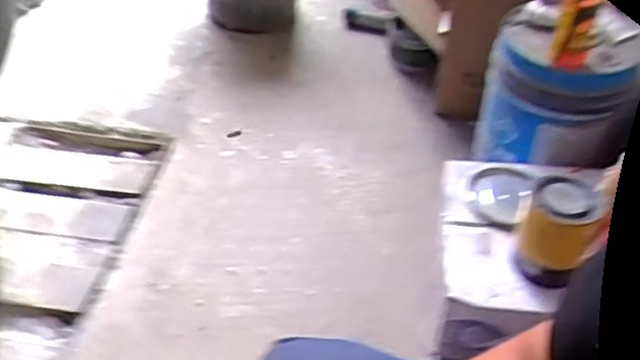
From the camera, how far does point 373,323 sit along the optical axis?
3.972 ft

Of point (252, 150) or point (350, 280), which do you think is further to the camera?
point (252, 150)

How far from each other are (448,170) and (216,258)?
18.96 inches

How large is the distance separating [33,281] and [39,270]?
26 millimetres

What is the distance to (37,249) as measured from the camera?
1.303 m

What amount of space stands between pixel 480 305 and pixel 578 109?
0.456 metres

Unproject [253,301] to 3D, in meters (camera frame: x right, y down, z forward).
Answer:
(-0.123, 0.224, 1.213)

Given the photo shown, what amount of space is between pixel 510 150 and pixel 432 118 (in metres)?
0.324

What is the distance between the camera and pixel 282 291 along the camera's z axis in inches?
48.73

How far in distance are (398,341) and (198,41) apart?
114.5cm

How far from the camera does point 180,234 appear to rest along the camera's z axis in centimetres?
132.9

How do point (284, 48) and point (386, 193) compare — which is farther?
point (284, 48)

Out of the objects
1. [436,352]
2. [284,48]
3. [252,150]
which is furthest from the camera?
[284,48]

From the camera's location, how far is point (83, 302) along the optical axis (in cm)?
121.6

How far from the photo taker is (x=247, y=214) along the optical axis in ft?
4.525

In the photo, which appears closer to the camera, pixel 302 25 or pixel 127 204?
pixel 127 204

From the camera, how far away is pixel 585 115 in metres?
1.225

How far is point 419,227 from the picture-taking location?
1339 millimetres

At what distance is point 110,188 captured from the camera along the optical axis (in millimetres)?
1422

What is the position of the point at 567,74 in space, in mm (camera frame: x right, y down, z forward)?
(459, -195, 1220)

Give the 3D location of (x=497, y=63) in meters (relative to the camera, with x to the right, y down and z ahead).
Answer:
(0.347, -0.228, 1.288)

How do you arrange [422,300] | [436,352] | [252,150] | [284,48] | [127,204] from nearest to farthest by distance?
1. [436,352]
2. [422,300]
3. [127,204]
4. [252,150]
5. [284,48]

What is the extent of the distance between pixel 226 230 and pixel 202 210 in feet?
0.263
